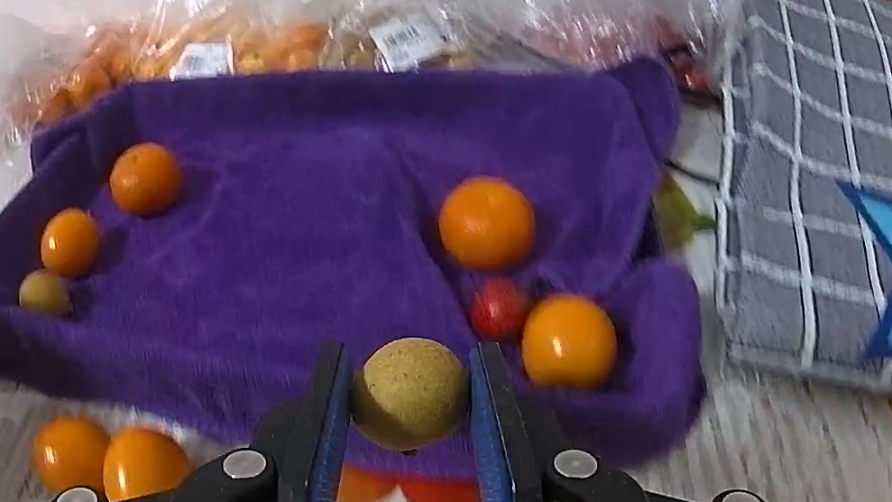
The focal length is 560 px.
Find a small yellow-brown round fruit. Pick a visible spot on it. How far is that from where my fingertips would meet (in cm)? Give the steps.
Where the fingertips would meet: at (413, 371), depth ≈ 12.9 cm
Small yellow-brown round fruit: at (410, 391), depth ≈ 10.7 cm
Forward = object depth − fingertip depth = 10.7 − 12.9 = -2.2 cm
Right of the fingertips ≈ -0.1 cm
Down from the fingertips ≈ -0.2 cm
Distance = √(forward² + right² + down²) = √((-2.2)² + (-0.1)² + (-0.2)²) = 2.2 cm
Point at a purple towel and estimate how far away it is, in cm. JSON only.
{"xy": [296, 240], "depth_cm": 26.0}
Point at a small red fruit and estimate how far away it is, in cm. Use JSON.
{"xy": [496, 313], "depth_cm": 19.6}
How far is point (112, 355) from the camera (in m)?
0.18
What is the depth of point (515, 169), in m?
0.28
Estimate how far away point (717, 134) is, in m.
0.30
